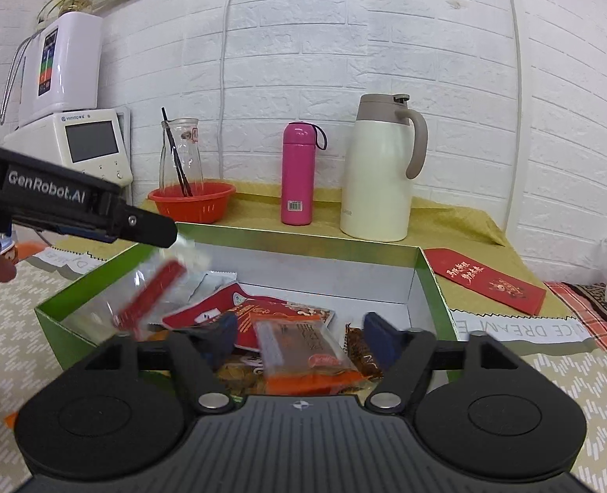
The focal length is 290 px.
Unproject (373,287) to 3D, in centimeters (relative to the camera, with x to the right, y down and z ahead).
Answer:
(7.3, 4.4, 30.2)

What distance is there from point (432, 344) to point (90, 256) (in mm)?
480

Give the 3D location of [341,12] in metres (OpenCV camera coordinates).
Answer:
(0.082, -0.494, 0.470)

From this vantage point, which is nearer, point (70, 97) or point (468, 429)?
point (468, 429)

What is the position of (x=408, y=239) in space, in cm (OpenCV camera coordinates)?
(19.3, -1.3, 51.7)

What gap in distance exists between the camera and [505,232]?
0.547 m

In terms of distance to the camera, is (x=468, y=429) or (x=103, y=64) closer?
(x=468, y=429)

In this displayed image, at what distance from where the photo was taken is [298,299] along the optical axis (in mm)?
309

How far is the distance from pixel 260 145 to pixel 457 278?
0.476 meters

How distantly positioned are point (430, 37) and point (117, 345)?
679 millimetres

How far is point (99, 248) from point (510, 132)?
2.732 ft

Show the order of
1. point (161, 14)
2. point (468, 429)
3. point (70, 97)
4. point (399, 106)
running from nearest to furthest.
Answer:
point (468, 429) < point (399, 106) < point (70, 97) < point (161, 14)

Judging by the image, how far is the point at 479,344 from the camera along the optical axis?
77mm

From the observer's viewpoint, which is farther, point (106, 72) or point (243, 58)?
point (106, 72)

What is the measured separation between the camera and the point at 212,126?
61.8 centimetres

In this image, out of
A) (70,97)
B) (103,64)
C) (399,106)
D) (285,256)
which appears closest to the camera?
(285,256)

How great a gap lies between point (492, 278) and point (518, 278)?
5.8 centimetres

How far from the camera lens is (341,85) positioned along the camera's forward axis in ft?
1.751

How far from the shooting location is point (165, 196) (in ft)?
1.835

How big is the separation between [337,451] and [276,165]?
621 mm

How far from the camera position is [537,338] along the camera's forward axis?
23.1 centimetres

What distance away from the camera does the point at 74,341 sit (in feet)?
0.423

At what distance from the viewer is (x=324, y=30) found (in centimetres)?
49.4
